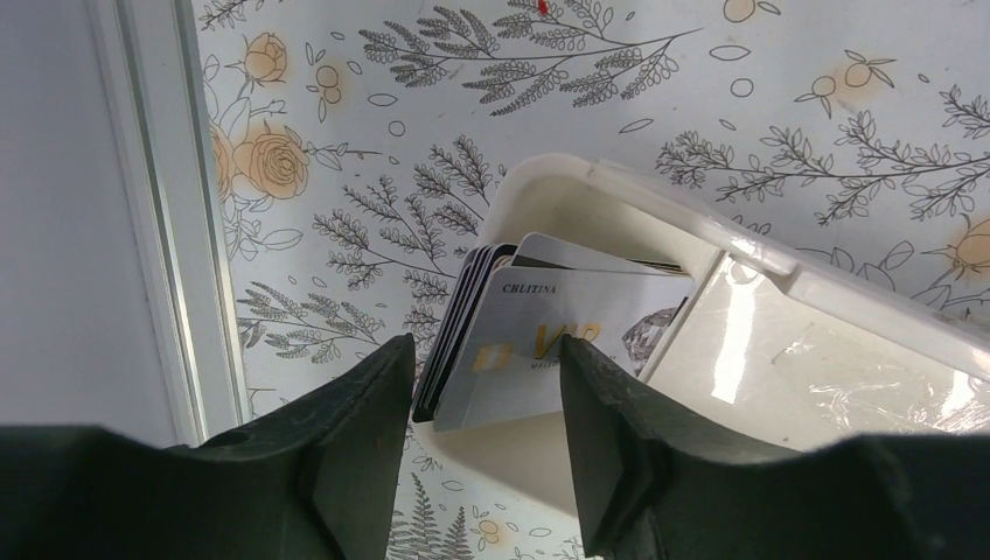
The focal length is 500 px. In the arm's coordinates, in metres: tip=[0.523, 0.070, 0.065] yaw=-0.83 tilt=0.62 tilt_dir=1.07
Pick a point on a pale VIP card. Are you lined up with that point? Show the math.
Pale VIP card: pixel (609, 308)
Spot straight below the gripper: (490, 348)
Offset right in the image ≈ 0.033 m
Offset up in the image ≈ 0.013 m
Image right, in the arm's axes = (cos(yaw), sin(yaw)) = (cos(-0.83), sin(-0.83)) = (0.675, -0.738)
Image up, in the arm's axes = (-sin(yaw), cos(yaw)) = (0.738, 0.675)
Move = offset right × image right + offset up × image up = 0.033 × (0.675, -0.738) + 0.013 × (0.738, 0.675) = (0.032, -0.016) m
Goal = tip + move = (0.523, 0.070) + (0.032, -0.016) = (0.555, 0.054) m
Distance to move = √(0.032² + (-0.016)²) = 0.036 m
Lined up (within 0.02 m)? 0.036 ≥ 0.02, so no
